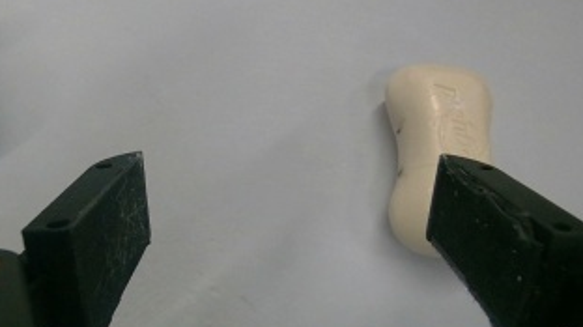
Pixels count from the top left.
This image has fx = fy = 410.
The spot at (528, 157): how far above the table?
About 0.000 m.

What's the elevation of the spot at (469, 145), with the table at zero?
About 0.031 m.

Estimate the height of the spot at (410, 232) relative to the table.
About 0.018 m.

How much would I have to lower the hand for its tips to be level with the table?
About 0.079 m.

